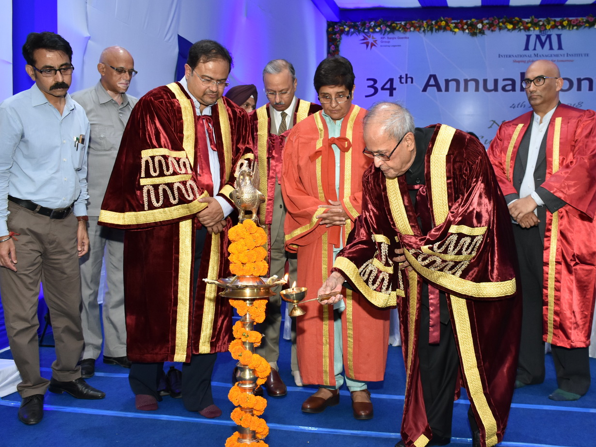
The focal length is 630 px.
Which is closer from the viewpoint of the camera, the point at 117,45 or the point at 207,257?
the point at 207,257

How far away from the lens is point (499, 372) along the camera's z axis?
269cm

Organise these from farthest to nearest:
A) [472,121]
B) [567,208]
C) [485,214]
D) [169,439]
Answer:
1. [472,121]
2. [567,208]
3. [169,439]
4. [485,214]

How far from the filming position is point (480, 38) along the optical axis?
1118 cm

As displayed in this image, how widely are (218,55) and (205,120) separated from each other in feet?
1.18

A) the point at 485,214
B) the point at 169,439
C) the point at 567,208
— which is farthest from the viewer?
the point at 567,208

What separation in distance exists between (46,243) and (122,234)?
923mm

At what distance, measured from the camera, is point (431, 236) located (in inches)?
101

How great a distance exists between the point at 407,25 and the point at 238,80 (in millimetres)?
5078

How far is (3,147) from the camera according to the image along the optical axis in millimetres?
3262

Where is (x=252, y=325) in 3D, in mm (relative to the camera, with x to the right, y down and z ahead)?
(-182, 410, 2543)

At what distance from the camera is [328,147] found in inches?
138

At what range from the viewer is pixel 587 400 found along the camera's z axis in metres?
3.58

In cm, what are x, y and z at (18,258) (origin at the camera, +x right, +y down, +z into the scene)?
(-143, 18, 333)

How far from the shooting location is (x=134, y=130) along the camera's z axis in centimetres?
327

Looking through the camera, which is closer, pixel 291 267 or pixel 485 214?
pixel 485 214

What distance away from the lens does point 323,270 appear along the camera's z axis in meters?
3.50

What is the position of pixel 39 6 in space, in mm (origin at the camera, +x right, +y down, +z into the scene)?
(-1797, -1516, 4559)

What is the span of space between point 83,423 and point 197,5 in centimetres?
487

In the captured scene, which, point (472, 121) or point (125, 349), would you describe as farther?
point (472, 121)

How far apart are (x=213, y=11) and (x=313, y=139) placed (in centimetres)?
419

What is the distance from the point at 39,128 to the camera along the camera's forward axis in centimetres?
338

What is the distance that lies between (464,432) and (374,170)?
1.43m
